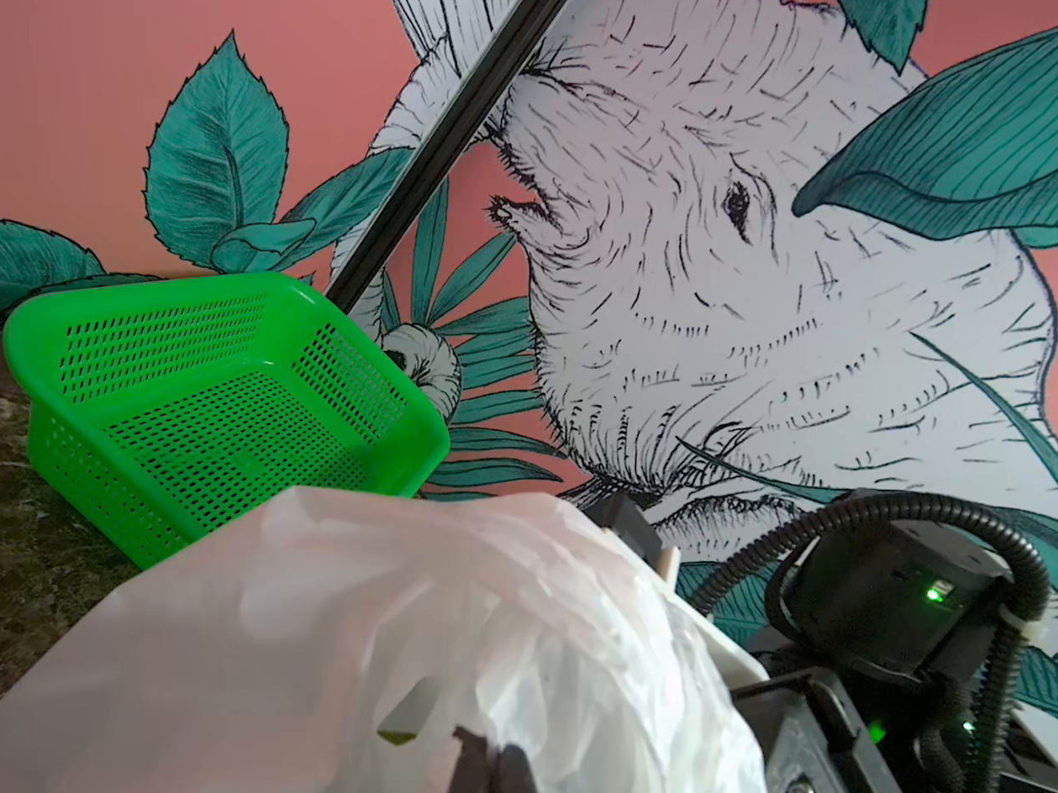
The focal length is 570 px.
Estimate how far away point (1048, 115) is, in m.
0.496
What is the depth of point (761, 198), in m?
0.598
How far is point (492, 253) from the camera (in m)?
0.731
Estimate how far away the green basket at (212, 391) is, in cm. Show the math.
True span ≈ 35.7 cm
Edges: (28, 449), (382, 352)
Span in pixels = √((382 - 28)² + (449 - 352)²) = 367 px
Distance from the camera = focal length · true span / span in pixels = 570 · 35.7 / 367 = 55.4 cm
